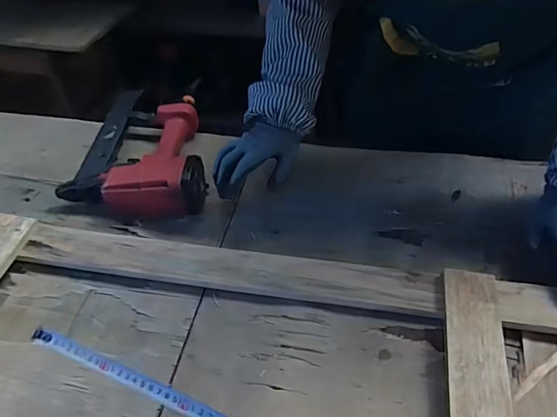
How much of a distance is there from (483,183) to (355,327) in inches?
13.49

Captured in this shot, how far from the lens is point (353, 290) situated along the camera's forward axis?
60.4 centimetres

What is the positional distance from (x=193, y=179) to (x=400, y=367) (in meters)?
0.386

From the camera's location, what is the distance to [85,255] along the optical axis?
2.128 ft

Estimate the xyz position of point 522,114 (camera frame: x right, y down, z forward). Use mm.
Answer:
(424, -164, 800)

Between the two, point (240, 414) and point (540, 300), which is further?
point (540, 300)

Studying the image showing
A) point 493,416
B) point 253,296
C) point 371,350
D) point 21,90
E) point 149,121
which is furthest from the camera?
point 21,90

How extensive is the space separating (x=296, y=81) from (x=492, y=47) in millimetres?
281

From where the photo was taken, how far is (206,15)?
1594 mm

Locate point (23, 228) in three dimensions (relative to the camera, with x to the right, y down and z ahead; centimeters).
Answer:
(-37.5, 2.9, 67.6)

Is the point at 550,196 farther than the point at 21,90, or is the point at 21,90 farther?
the point at 21,90

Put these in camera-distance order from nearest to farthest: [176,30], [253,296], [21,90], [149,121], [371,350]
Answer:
[371,350] → [253,296] → [149,121] → [21,90] → [176,30]

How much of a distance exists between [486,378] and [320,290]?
21.6 centimetres

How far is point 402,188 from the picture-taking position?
0.742 m

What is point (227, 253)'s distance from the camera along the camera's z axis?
2.100 feet

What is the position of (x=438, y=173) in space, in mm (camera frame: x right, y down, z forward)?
(268, -59, 769)

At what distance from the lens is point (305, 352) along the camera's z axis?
0.563 metres

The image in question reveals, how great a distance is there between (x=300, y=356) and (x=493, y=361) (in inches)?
8.52

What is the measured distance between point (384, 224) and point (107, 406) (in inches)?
17.25

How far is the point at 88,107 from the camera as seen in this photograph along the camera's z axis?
143.8cm

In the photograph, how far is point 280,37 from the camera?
0.664 m

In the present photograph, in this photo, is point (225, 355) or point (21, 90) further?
point (21, 90)

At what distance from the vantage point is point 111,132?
2.677 ft
